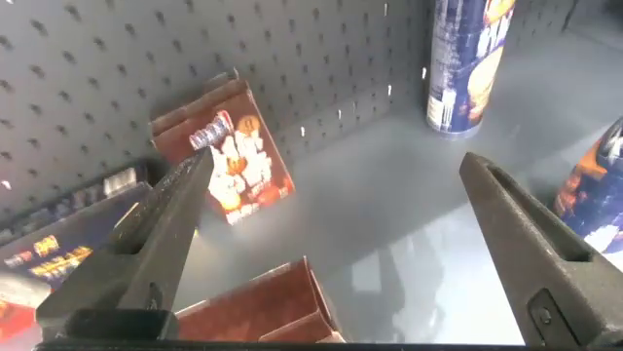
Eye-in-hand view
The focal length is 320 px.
Operator: Estimate the depth separation of point (20, 295) relative to point (34, 145).
[A] 25.2cm [B] 11.9cm [C] 5.6cm [D] 2.7cm
Robot: [C]
Operator: Need depth of point (474, 263) from the camera.
[A] 29.3cm [B] 7.8cm [C] 15.1cm [D] 4.0cm
Robot: [A]
Operator: Please report the distance between the lens and point (176, 60).
[A] 16.0cm [B] 27.4cm
Robot: [B]
Operator: Distance between point (331, 47) and point (176, 60) please
[A] 6.9cm [B] 14.9cm [C] 1.5cm [D] 3.2cm
Robot: [B]
Operator: Which one is more distant from the lens: point (235, 232) or point (418, 310)?
[A] point (418, 310) [B] point (235, 232)
Robot: [B]
Operator: What's the camera's distance to point (331, 47)?
[A] 18.0cm [B] 32.4cm
Robot: [B]
